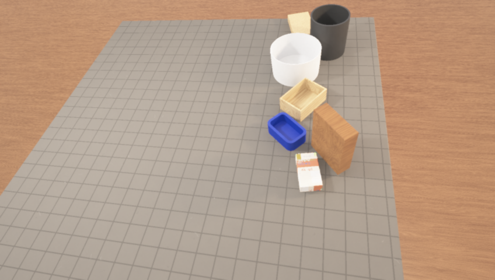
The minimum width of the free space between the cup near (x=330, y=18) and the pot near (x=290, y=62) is 0.9cm.
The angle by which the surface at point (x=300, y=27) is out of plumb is 90°.
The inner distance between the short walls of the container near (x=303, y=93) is 7.5cm.
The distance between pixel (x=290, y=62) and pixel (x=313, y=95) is 11.7cm.
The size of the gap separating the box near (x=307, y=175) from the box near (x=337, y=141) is 0.9cm.
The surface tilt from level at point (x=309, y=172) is 0°.
